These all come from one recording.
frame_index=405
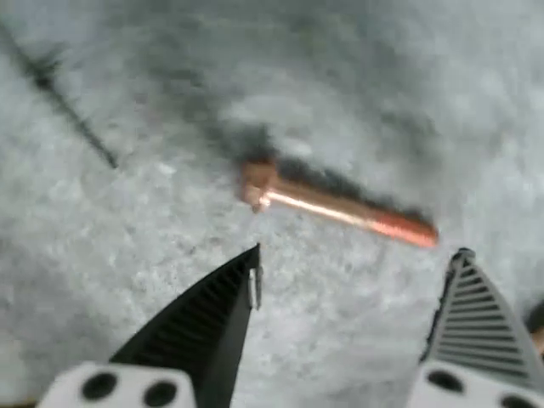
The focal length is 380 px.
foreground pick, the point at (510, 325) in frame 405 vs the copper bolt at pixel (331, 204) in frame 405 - the point at (510, 325) in frame 405
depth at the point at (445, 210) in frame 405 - 0.143 m
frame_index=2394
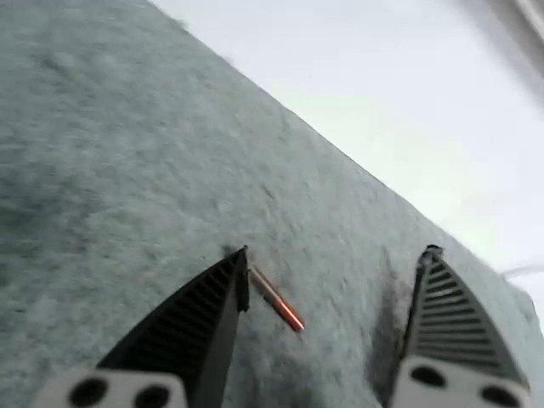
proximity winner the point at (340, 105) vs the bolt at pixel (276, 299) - the bolt at pixel (276, 299)
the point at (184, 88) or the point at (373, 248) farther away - the point at (373, 248)
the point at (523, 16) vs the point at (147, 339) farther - the point at (523, 16)
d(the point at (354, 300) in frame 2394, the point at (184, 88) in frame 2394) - 0.252 m
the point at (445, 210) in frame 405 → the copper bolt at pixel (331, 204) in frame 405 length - 0.043 m
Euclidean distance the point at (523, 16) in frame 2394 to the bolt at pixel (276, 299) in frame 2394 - 0.386 m
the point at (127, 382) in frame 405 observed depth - 0.074 m
